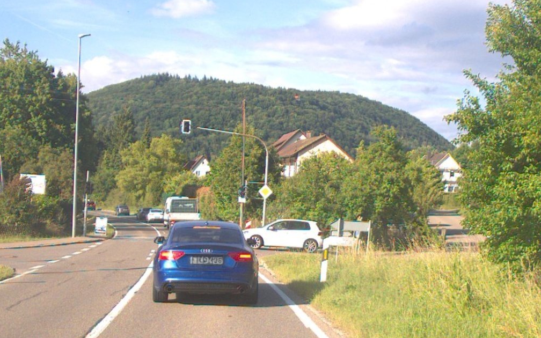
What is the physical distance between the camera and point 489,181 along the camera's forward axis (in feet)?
53.1

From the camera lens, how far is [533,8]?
16126 mm

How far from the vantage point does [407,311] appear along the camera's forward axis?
11.5m

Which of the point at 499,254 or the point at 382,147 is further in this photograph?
the point at 382,147

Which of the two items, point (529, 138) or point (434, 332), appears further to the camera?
point (529, 138)

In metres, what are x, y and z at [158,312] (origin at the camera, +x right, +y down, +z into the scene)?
(-1.71, 2.09, 13.16)

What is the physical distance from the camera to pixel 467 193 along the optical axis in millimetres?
16024

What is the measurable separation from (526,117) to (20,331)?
8.65 metres

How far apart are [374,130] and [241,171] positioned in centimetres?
2552

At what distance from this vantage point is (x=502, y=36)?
15.8 m

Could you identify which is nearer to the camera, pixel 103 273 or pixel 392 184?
pixel 103 273

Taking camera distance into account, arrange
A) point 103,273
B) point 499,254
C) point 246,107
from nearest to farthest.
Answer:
point 499,254, point 103,273, point 246,107

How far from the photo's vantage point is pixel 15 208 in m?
45.8

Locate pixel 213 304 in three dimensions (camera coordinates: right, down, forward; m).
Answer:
(-0.96, 2.18, 14.51)

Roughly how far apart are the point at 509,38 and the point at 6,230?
111 feet

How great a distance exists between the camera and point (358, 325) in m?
11.2

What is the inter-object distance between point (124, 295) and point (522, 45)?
844cm

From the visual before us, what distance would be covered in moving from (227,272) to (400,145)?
34.8m

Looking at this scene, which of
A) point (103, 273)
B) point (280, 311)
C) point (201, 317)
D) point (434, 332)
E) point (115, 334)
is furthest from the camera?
point (103, 273)

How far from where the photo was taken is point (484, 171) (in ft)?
51.7

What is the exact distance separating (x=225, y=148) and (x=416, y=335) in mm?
63588

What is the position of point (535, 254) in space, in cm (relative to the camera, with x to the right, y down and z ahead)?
(461, 142, 1498)

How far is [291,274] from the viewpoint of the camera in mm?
20154
